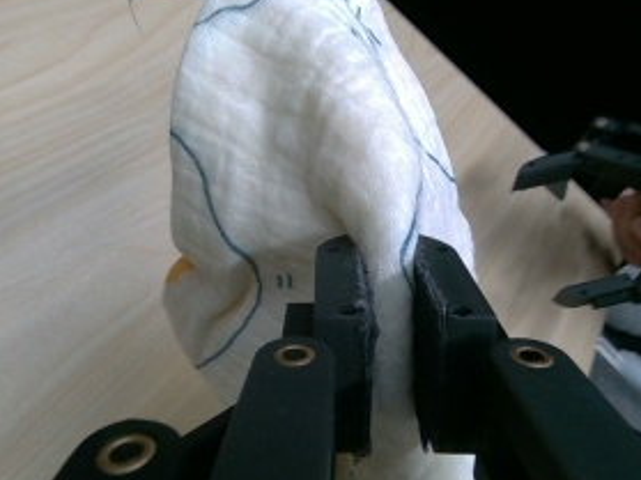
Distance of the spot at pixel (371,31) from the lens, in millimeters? ~131 millimeters
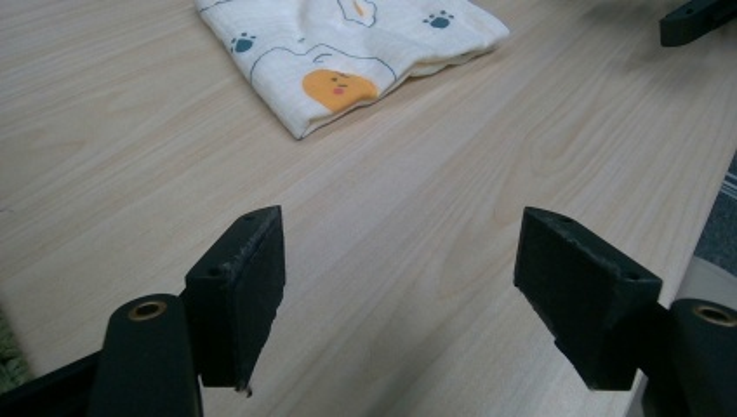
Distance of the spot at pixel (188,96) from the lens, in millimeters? ~196 millimeters
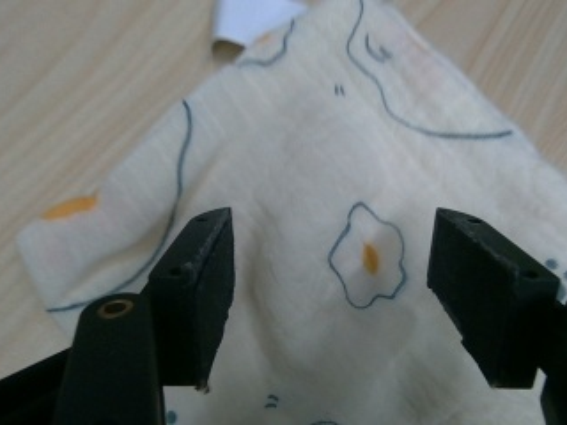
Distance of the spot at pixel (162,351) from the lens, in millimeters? ~68 millimeters
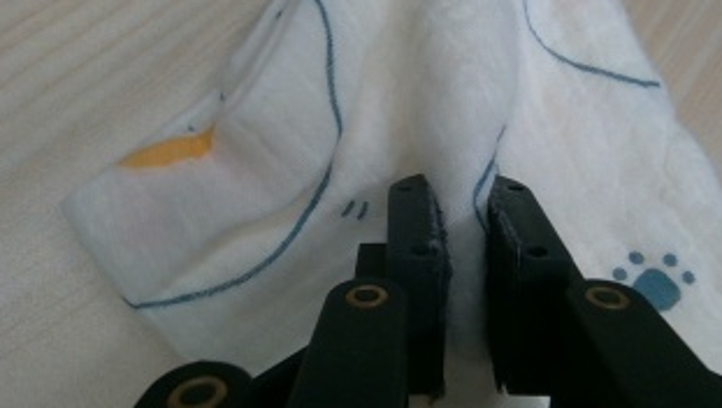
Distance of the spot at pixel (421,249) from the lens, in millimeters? ~80 millimeters
